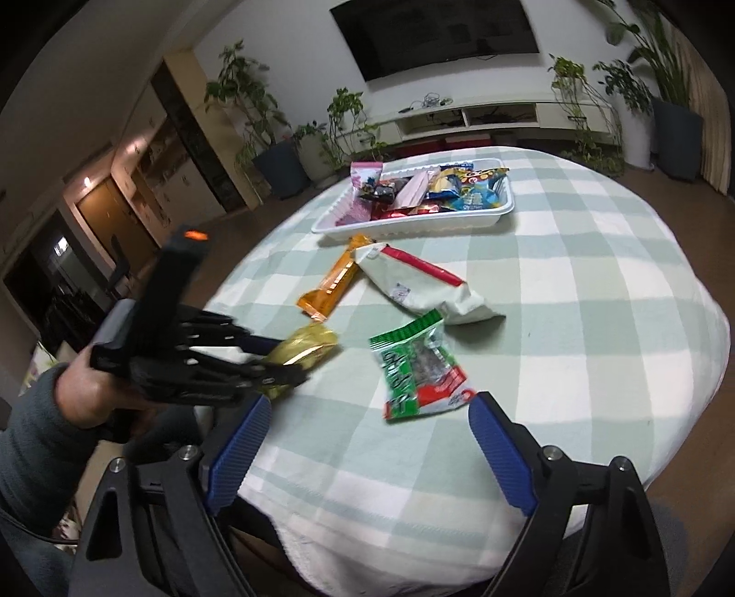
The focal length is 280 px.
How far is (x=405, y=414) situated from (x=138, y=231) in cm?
565.2

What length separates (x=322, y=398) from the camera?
0.213 metres

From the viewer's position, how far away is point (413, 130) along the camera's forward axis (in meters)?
1.743

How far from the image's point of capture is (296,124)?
6.751 ft

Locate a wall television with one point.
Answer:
[436, 32]

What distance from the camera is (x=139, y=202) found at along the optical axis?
11.400 feet

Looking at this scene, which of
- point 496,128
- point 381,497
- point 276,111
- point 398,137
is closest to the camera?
point 381,497

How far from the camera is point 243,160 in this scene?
2.430 meters

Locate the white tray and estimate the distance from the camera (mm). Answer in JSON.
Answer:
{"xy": [496, 216], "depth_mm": 277}

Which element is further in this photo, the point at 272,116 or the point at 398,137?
the point at 272,116

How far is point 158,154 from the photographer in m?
2.633

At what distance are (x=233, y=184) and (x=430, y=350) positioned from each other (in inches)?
129.64

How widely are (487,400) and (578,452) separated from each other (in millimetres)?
86

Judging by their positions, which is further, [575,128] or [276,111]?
[276,111]

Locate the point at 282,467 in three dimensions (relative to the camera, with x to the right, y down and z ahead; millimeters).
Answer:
(-63, 110, 180)

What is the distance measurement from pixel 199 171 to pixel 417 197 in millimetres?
3546

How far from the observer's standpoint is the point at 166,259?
12.6cm

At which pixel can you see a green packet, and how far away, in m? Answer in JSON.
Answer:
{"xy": [418, 371], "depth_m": 0.186}

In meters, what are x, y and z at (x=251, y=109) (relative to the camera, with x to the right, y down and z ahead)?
(-1.098, -1.963, 1.949)

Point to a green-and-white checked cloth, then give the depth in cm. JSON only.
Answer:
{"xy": [597, 321], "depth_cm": 16.1}

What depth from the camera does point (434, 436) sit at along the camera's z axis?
161 millimetres
